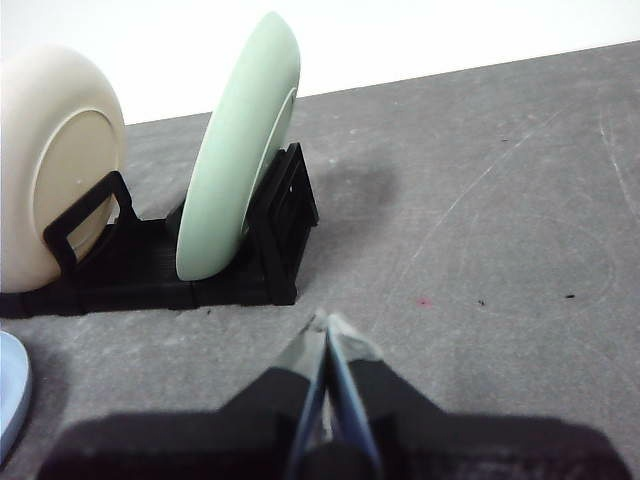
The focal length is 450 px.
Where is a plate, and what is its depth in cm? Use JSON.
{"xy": [245, 132], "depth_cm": 24.6}
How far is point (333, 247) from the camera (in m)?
0.38
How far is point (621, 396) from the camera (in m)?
0.22
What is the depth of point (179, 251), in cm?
27.1
